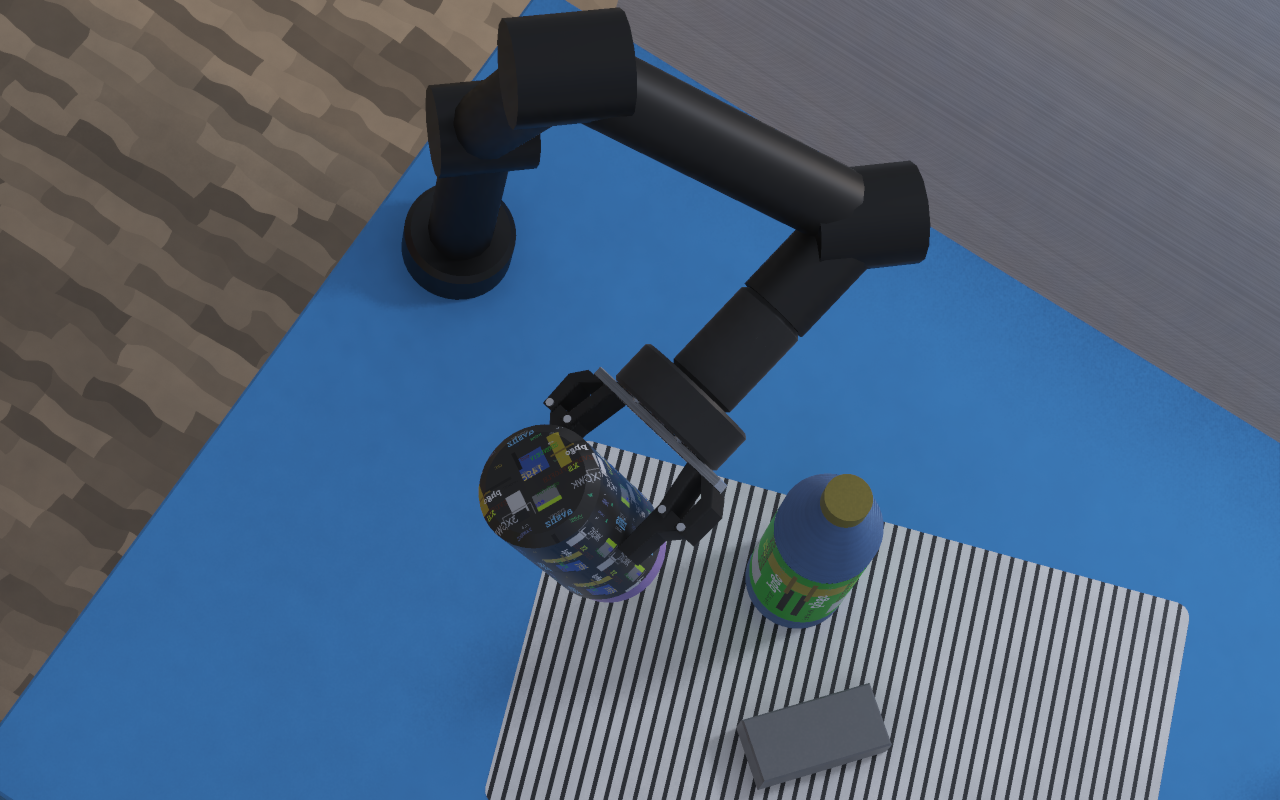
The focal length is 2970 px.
How far off is the jar at (567, 512) from whoever took this picture? Answer in m. Answer: 1.55
Tell which is farther away: the block at (813, 736) or the spot at pixel (245, 195). Answer: spot at pixel (245, 195)
Tell me how far it is between the jar at (567, 512) and the block at (813, 736). Answer in m. Answer: 0.39
Estimate how far from the lens the bottle at (814, 550) is. Answer in m. Answer: 1.81
Estimate the distance between the camera and the spot at pixel (123, 280). Answer in m. Answer: 2.95
How far does the spot at pixel (413, 299) lie from the point of view of this shot? Answer in m. Answer: 1.97
What's the 3D distance the bottle at (814, 550) to the spot at pixel (889, 30)? Answer in m. Answer: 0.61
From the camera's point of view, which is nearer: the spot at pixel (698, 141) or the spot at pixel (281, 712)? Answer: spot at pixel (698, 141)
